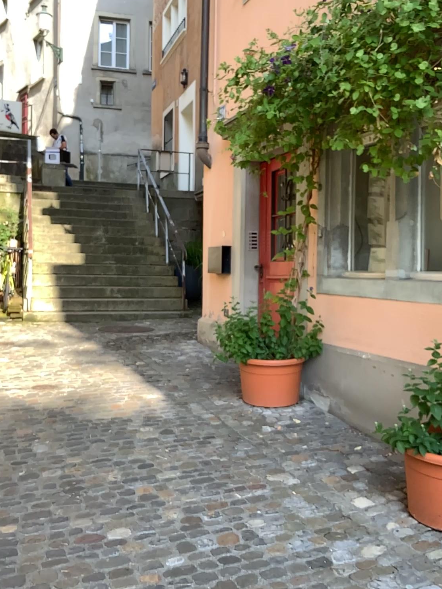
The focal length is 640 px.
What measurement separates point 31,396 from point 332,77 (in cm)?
309

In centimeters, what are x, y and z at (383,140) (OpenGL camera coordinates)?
(91, 86, -353)

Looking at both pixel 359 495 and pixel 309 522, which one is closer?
pixel 309 522

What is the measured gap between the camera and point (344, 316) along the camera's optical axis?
4.47 metres

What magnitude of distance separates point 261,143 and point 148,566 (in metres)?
3.02

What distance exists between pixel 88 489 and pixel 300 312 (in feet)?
6.74

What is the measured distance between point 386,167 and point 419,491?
1.75m

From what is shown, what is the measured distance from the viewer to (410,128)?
3.42 meters

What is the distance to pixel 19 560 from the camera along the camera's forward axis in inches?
101

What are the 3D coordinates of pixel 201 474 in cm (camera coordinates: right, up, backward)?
(-10, -95, -342)

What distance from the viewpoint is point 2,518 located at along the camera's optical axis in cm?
290

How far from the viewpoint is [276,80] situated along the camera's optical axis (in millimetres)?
4313

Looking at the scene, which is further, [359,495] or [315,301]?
[315,301]

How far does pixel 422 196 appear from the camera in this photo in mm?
3990

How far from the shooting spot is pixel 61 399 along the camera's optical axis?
4.69 metres

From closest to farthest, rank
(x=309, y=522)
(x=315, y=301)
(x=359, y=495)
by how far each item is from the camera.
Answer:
(x=309, y=522) < (x=359, y=495) < (x=315, y=301)

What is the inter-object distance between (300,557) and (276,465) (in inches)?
37.9

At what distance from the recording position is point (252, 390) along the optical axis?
4642mm

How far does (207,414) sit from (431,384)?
1.99m

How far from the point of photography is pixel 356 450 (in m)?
3.80

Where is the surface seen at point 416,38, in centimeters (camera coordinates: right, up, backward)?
(97, 127, -314)

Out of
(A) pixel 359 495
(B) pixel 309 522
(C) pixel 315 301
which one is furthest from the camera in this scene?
(C) pixel 315 301

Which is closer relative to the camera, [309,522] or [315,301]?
[309,522]
